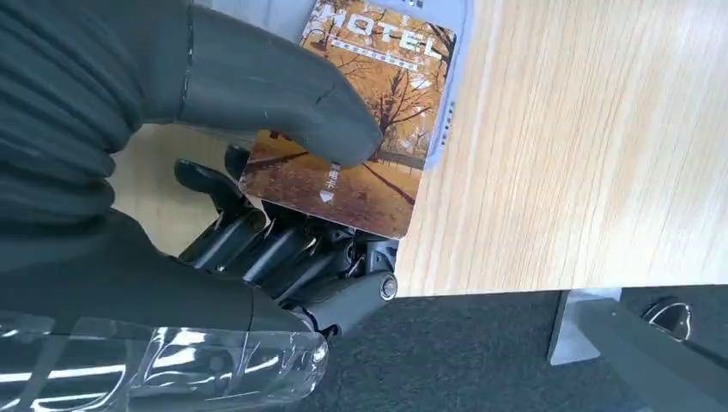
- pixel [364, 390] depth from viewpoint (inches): 45.1
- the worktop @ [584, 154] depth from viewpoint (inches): 9.6
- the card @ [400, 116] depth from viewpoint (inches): 5.2
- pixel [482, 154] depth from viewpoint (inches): 8.5
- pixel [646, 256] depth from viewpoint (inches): 11.5
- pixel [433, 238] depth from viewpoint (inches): 8.6
